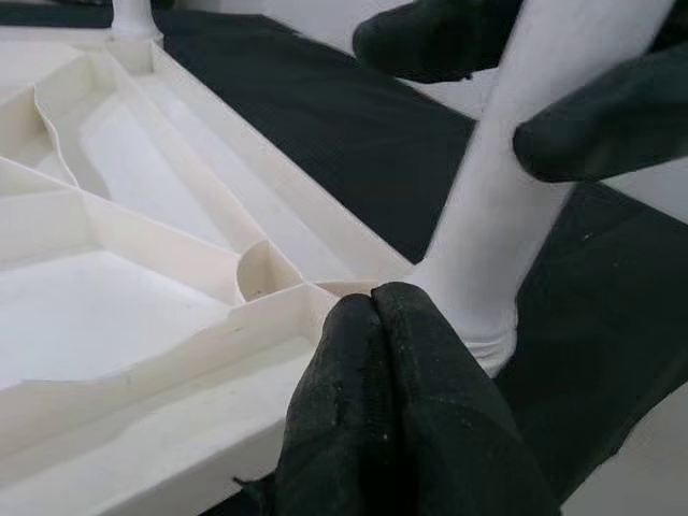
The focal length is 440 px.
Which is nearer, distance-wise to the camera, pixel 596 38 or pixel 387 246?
pixel 596 38

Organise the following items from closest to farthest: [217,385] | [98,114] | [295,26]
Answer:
[217,385], [98,114], [295,26]

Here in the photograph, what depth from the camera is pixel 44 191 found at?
0.216m

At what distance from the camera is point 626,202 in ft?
1.440

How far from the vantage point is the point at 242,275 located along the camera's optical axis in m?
0.189

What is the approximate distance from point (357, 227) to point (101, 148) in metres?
0.197

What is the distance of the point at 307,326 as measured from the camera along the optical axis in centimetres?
19.1

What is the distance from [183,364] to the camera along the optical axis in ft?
0.535

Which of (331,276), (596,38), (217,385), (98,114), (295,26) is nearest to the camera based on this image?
(596,38)

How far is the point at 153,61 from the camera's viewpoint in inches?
17.27

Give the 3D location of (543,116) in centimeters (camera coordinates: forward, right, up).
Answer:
(10.4, 4.7, 3.4)

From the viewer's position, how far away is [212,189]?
254 mm

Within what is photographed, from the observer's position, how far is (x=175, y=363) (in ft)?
0.527

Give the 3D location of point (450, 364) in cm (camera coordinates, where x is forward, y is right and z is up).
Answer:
(6.6, 1.6, -1.6)

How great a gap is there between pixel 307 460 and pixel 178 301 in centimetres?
17.4

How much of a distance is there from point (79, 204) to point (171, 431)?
0.128m

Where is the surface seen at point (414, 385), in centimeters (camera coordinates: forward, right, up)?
(6.3, 1.0, -1.8)

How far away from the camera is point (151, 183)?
0.281 meters

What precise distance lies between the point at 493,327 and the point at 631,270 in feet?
0.771

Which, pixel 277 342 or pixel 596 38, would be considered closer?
pixel 596 38

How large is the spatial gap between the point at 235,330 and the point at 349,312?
0.321 ft

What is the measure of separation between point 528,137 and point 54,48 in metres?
0.450
